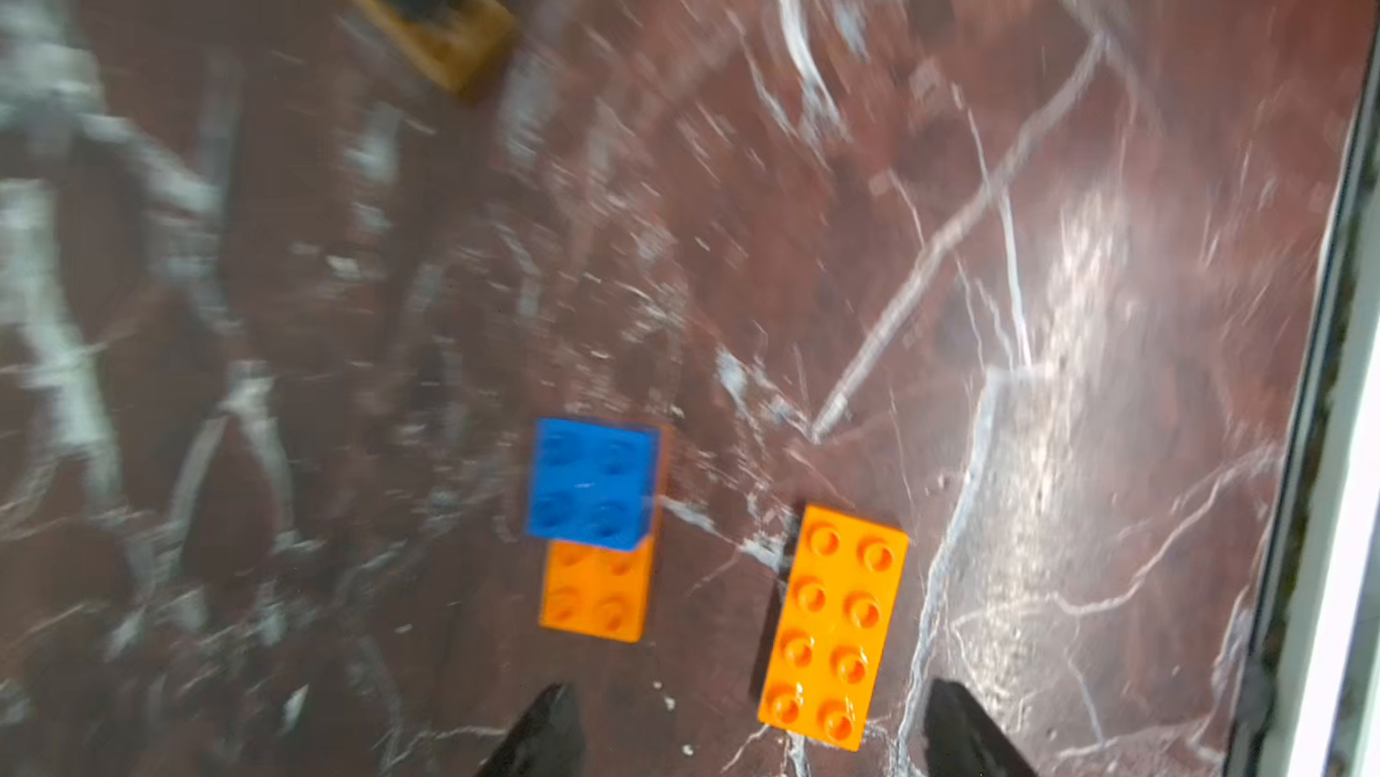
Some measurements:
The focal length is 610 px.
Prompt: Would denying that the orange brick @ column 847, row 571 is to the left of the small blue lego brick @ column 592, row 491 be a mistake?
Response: no

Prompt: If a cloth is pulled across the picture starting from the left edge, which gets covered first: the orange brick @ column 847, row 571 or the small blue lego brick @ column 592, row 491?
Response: the small blue lego brick

